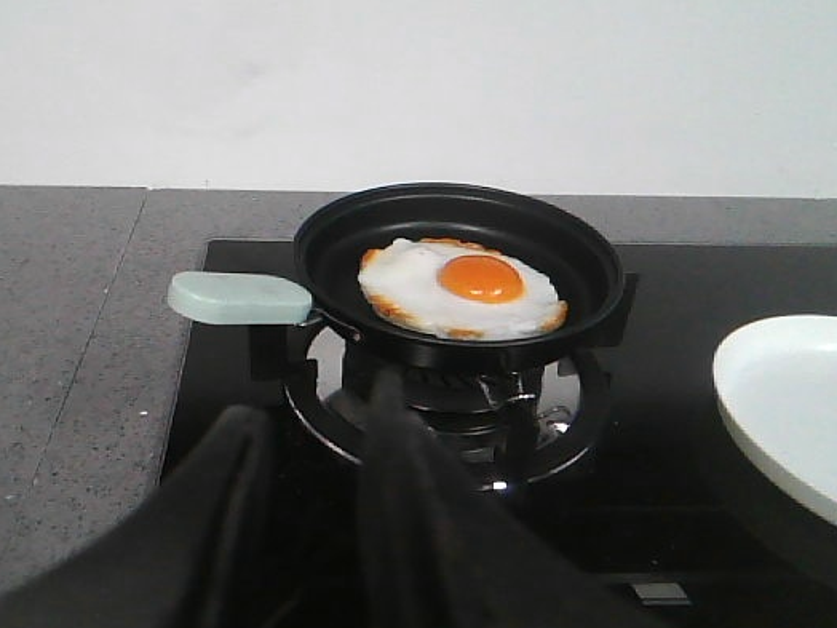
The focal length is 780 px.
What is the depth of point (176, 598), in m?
0.066
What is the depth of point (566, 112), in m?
0.655
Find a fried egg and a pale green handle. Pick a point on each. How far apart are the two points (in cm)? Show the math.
Fried egg: pixel (441, 286), depth: about 39.7 cm
Pale green handle: pixel (206, 296), depth: about 26.5 cm
Offset across the image: about 9.8 cm
Depth offset = 39.7 - 26.5 = 13.2 cm
Distance = sqrt(offset across the image^2 + depth offset^2) = sqrt(9.8^2 + 13.2^2) = 16.4 cm
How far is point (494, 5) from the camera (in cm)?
60.8
